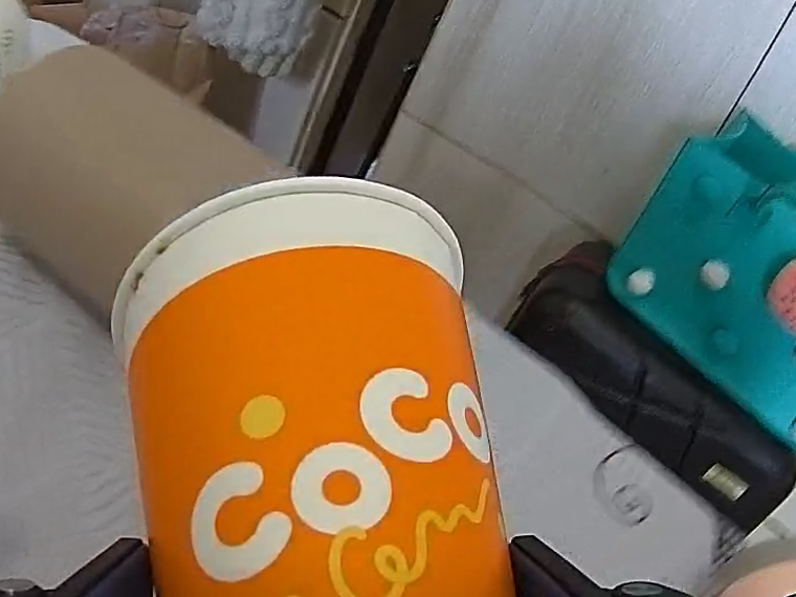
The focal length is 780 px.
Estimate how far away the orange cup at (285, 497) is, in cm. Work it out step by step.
Actual size ~ 6.0 cm
Opposite edges: (147, 520), (492, 465)
Size in the image = sqrt((492 - 147)**2 + (520 - 465)**2) = 349 px
Distance from the camera = focal length * actual size / size in the image = 780 * 6.0 / 349 = 13.4 cm
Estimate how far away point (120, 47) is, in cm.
93.4
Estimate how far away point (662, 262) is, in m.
0.695
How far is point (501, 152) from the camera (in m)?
0.911
